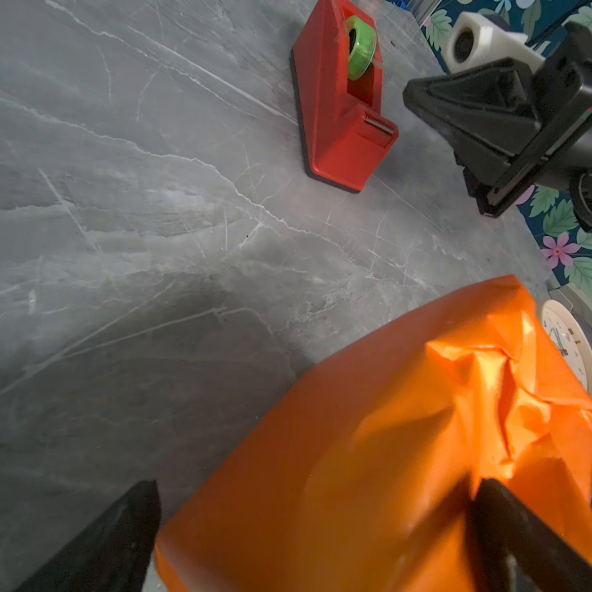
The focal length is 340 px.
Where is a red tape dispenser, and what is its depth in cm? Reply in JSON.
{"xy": [350, 137], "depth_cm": 27.3}
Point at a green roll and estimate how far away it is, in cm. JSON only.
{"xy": [363, 39], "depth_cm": 28.8}
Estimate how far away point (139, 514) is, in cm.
8.6
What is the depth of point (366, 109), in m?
0.262
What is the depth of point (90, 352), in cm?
16.8
